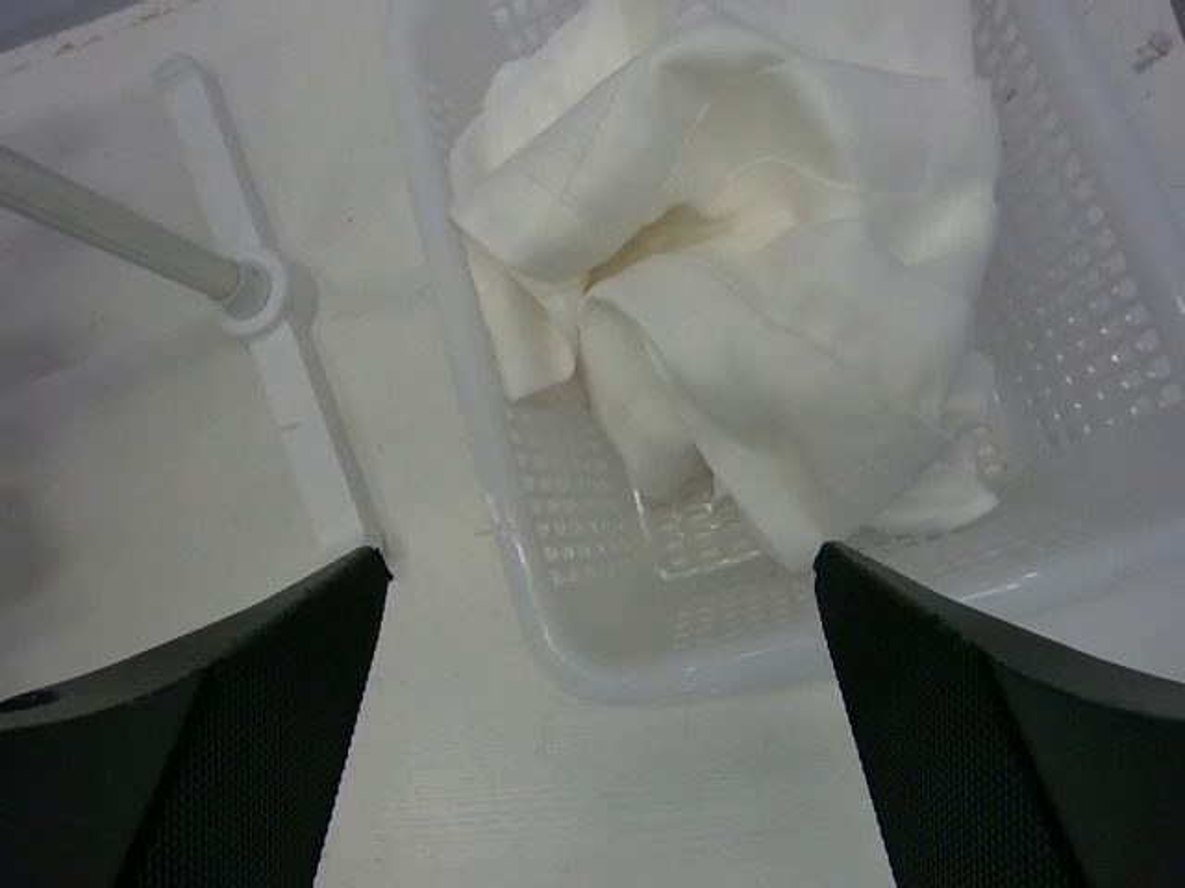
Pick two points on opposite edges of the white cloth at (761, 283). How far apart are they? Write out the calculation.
True size ≈ 19.2 cm
Opposite edges: (476, 283), (980, 283)
Apparent size = 980 − 476 = 504 px
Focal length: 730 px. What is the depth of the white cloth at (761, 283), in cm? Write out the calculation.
Depth = focal length × true size / apparent size = 730 × 19.2 / 504 = 27.8 cm
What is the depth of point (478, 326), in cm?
30.3
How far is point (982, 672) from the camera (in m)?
0.084
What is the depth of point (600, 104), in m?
0.257
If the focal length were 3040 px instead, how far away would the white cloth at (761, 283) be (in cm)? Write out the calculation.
Depth = focal length × true size / apparent size = 3040 × 19.2 / 504 = 115.8 cm
